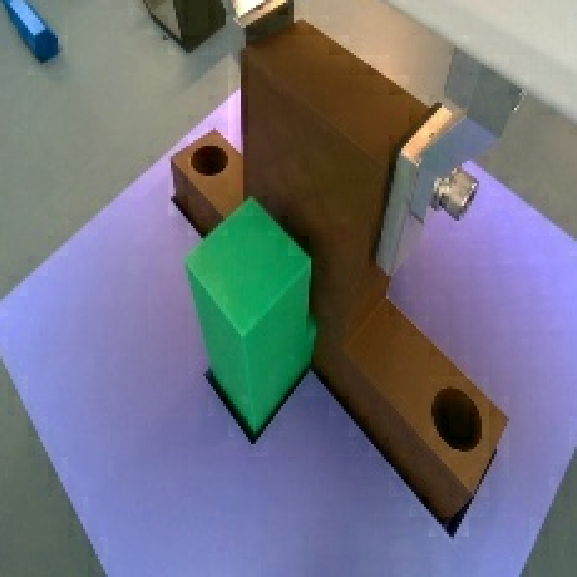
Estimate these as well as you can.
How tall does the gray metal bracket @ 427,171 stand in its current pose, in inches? 6.4 inches
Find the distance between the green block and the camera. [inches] 5.0 inches
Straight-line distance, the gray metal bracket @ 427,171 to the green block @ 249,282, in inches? 2.3 inches
